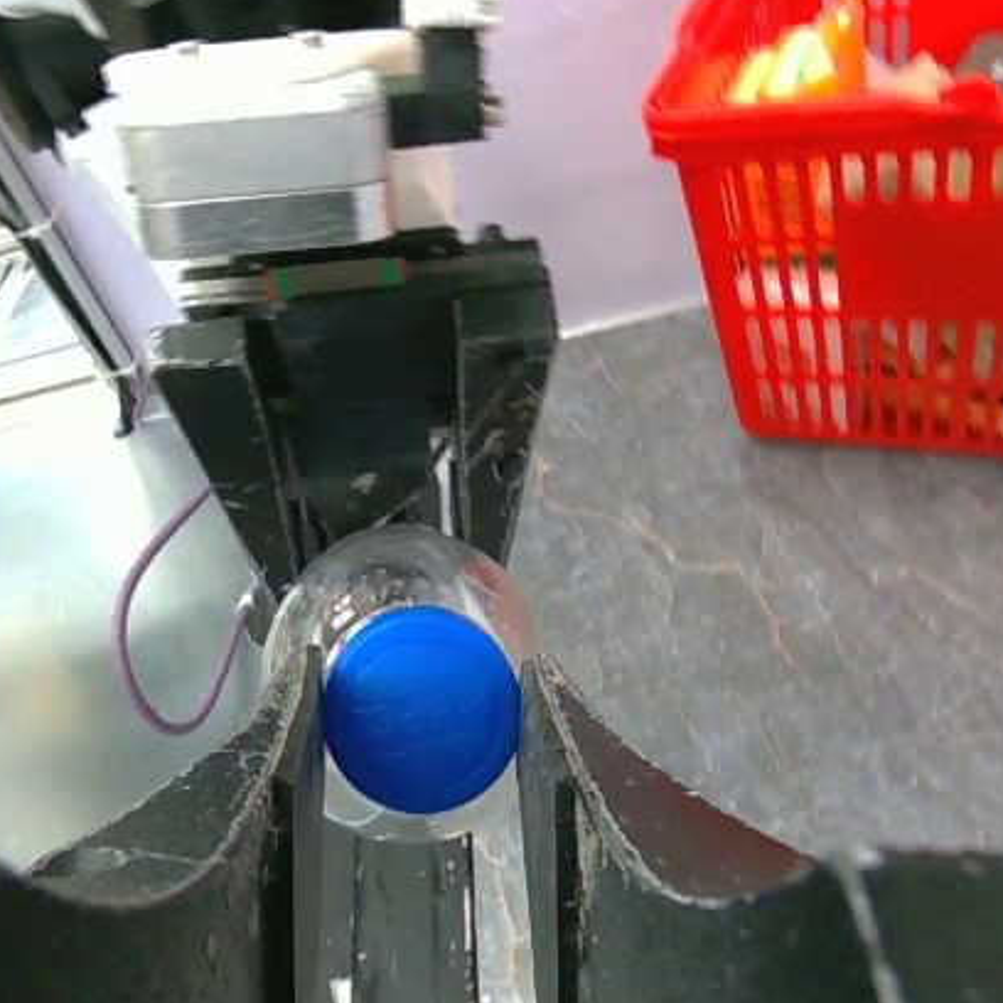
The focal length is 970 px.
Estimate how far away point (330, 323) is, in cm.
21.0
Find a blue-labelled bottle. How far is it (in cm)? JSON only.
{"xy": [421, 623], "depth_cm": 14.2}
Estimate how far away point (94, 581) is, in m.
0.73
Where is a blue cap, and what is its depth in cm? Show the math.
Pixel: (421, 689)
Edges: (422, 608), (422, 812)
Span in the image = 812 - 608 = 204 px
Actual span: about 3.0 cm
Distance from the camera = focal length * actual span / span in the image = 970 * 3.0 / 204 = 14.3 cm
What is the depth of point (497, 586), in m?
0.20
